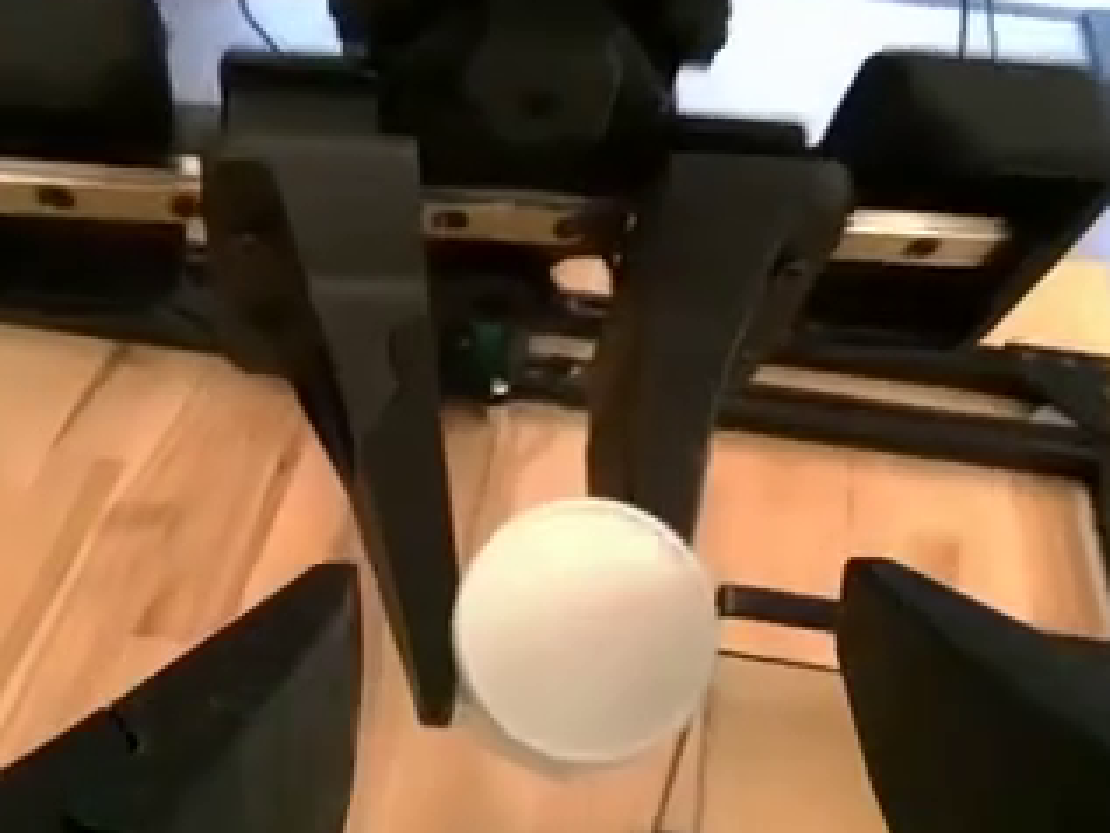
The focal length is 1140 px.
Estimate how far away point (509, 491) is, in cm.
57.8
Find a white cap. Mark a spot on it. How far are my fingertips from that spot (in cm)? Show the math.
Where the fingertips would meet: pixel (622, 602), depth ≈ 10.9 cm
White cap: pixel (586, 596), depth ≈ 11.1 cm
Forward = object depth - fingertip depth = 11.1 - 10.9 = 0.2 cm
Right of the fingertips ≈ -0.3 cm
Down from the fingertips ≈ 0.0 cm
Total distance = sqrt(forward^2 + right^2 + down^2) = sqrt(0.2^2 + (-0.3)^2 + 0.0^2) = 0.4 cm
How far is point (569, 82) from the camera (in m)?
0.165
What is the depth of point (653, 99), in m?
0.170
